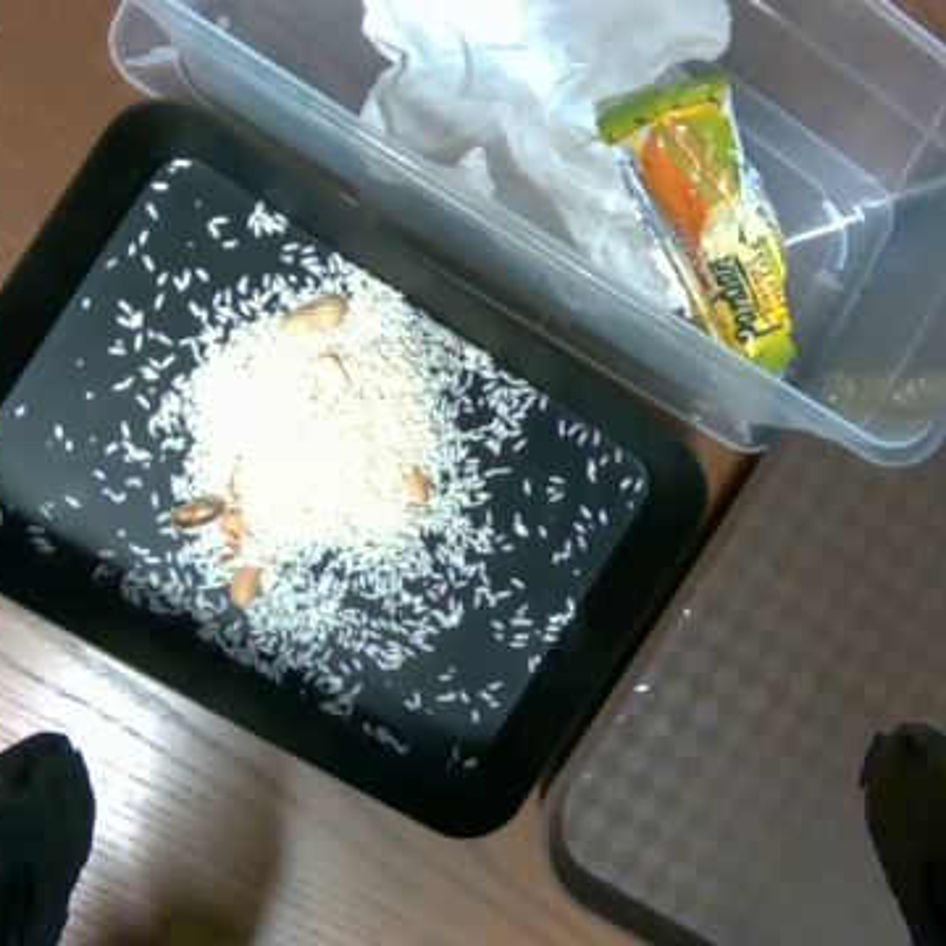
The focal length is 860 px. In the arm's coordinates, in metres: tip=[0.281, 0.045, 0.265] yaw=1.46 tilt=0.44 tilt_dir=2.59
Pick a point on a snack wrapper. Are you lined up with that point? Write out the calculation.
Snack wrapper: pixel (671, 132)
Going straight down, the gripper lands at: (339, 517)
Offset right in the image ≈ 0.123 m
Offset up in the image ≈ 0.154 m
Image right, in the arm's axes = (cos(yaw), sin(yaw)) = (cos(1.46), sin(1.46)) = (0.111, 0.994)
Image up, in the arm's axes = (-sin(yaw), cos(yaw)) = (-0.994, 0.111)
Move = offset right × image right + offset up × image up = 0.123 × (0.111, 0.994) + 0.154 × (-0.994, 0.111) = (-0.139, 0.139) m
Target = tip + move = (0.281, 0.045) + (-0.139, 0.139) = (0.142, 0.184) m
Distance to move = √((-0.139)² + 0.139²) = 0.197 m
Lined up (within 0.02 m)? 0.197 ≥ 0.02, so no
